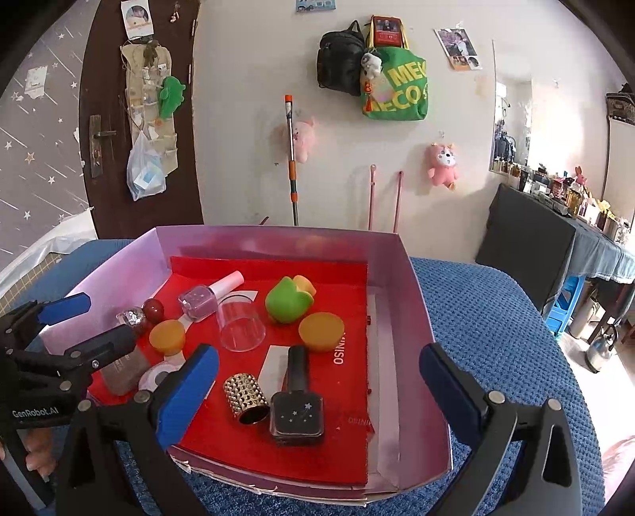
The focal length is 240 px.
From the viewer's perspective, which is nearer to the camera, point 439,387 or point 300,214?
point 439,387

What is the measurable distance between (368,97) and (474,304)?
1036mm

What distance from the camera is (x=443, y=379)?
8.0 cm

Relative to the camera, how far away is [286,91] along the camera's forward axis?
39.03 inches

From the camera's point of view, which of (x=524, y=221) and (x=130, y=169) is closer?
(x=130, y=169)

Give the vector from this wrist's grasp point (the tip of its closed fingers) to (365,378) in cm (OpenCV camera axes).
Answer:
(3.5, 4.2, 4.5)

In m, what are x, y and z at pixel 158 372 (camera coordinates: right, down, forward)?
(-0.119, 0.071, 0.143)

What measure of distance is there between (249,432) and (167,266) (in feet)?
0.864

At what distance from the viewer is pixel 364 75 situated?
784 mm

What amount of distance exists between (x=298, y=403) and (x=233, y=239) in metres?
0.199

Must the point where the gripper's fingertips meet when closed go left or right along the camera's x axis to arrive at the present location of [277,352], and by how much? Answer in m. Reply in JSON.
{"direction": "left", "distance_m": 0.036}

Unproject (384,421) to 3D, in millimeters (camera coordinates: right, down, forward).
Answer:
(46, 101, 144)

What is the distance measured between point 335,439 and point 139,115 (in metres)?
1.250

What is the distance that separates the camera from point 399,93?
2.683 ft

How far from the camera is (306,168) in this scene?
1.219 meters

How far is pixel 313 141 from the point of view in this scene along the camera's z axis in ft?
3.573

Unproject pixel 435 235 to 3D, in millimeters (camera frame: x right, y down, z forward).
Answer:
(697, -246, 1319)

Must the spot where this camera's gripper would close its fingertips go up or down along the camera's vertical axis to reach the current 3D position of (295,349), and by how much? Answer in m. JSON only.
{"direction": "down", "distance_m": 0.020}

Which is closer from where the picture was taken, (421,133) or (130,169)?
(130,169)

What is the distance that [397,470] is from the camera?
0.113 metres

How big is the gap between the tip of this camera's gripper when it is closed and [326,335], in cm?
6.7

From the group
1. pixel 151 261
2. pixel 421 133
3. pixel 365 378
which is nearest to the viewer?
pixel 365 378

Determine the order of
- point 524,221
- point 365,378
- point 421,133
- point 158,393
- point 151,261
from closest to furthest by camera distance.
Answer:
point 158,393 → point 365,378 → point 151,261 → point 524,221 → point 421,133

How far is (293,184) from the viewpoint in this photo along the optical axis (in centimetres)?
113.2

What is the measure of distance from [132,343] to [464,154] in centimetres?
148.8

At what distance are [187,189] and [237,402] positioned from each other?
1431 mm

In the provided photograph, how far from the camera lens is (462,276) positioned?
0.990ft
